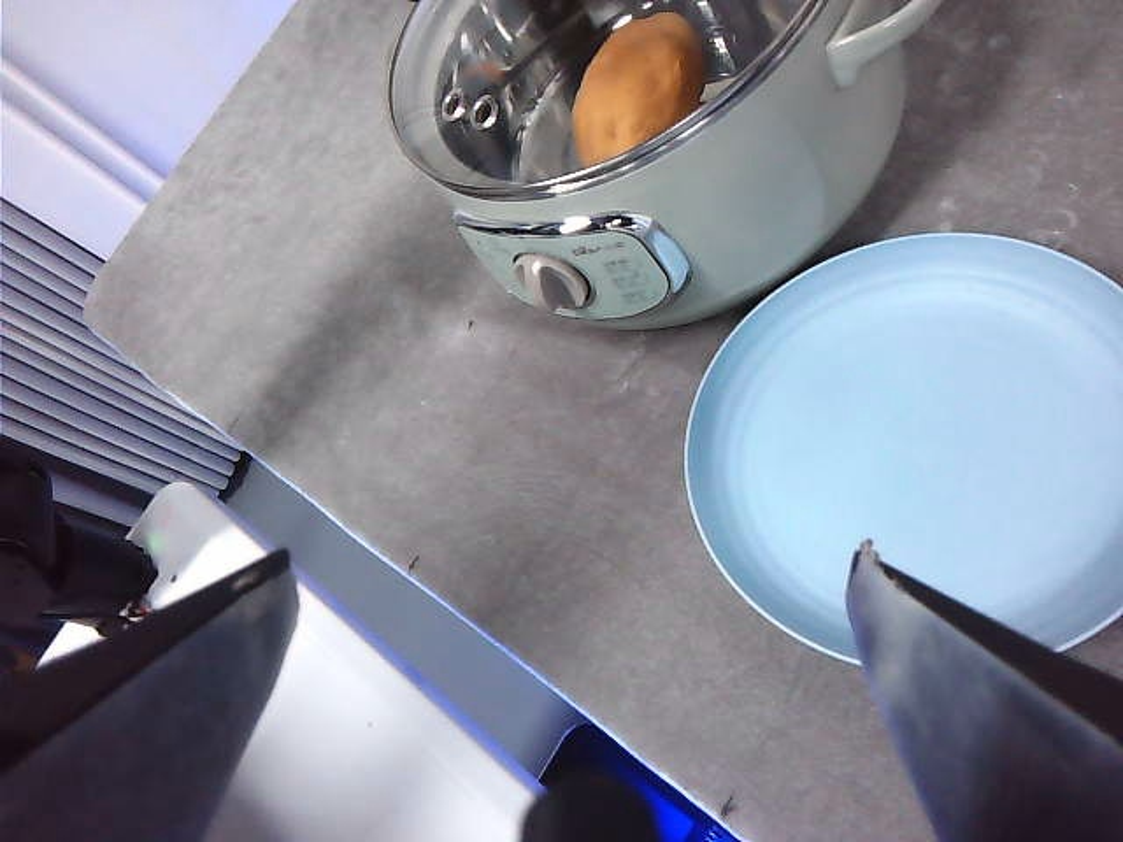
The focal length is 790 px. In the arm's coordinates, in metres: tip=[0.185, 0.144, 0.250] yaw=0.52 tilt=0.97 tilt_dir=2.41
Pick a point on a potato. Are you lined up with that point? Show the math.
Potato: at (639, 85)
Going straight down, the gripper lands at: (817, 759)
Offset right in the image ~ -0.025 m
Offset up in the image ~ 0.291 m
Image right, in the arm's axes = (cos(yaw), sin(yaw)) = (cos(0.52), sin(0.52)) = (0.868, 0.497)
Image up, in the arm's axes = (-sin(yaw), cos(yaw)) = (-0.497, 0.868)
Move = offset right * image right + offset up * image up = -0.025 * (0.868, 0.497) + 0.291 * (-0.497, 0.868) = (-0.166, 0.240) m
New position = tip + move = (0.185, 0.144) + (-0.166, 0.240) = (0.019, 0.384) m
Distance to move = sqrt((-0.166)**2 + 0.240**2) = 0.292 m
Lined up (within 0.02 m)? 0.292 >= 0.02, so no
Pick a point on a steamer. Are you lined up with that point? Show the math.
Steamer: at (774, 193)
Going straight down, the gripper lands at: (817, 759)
Offset right in the image ~ 0.027 m (measured in the arm's xy plane; from this camera angle, the point appears left of the landing spot)
Offset up in the image ~ 0.221 m
Image right, in the arm's axes = (cos(yaw), sin(yaw)) = (cos(0.52), sin(0.52)) = (0.868, 0.497)
Image up, in the arm's axes = (-sin(yaw), cos(yaw)) = (-0.497, 0.868)
Move = offset right * image right + offset up * image up = 0.027 * (0.868, 0.497) + 0.221 * (-0.497, 0.868) = (-0.086, 0.205) m
New position = tip + move = (0.185, 0.144) + (-0.086, 0.205) = (0.099, 0.349) m
Distance to move = sqrt((-0.086)**2 + 0.205**2) = 0.222 m
Lined up (within 0.02 m)? 0.222 >= 0.02, so no
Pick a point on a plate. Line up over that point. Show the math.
Plate: at (930, 421)
Going straight down, the gripper lands at: (817, 759)
Offset right in the image ~ 0.071 m
Offset up in the image ~ 0.136 m
Image right, in the arm's axes = (cos(yaw), sin(yaw)) = (cos(0.52), sin(0.52)) = (0.868, 0.497)
Image up, in the arm's axes = (-sin(yaw), cos(yaw)) = (-0.497, 0.868)
Move = offset right * image right + offset up * image up = 0.071 * (0.868, 0.497) + 0.136 * (-0.497, 0.868) = (-0.006, 0.153) m
New position = tip + move = (0.185, 0.144) + (-0.006, 0.153) = (0.179, 0.297) m
Distance to move = sqrt((-0.006)**2 + 0.153**2) = 0.153 m
Lined up before moving (within 0.02 m)? 0.153 >= 0.02, so no
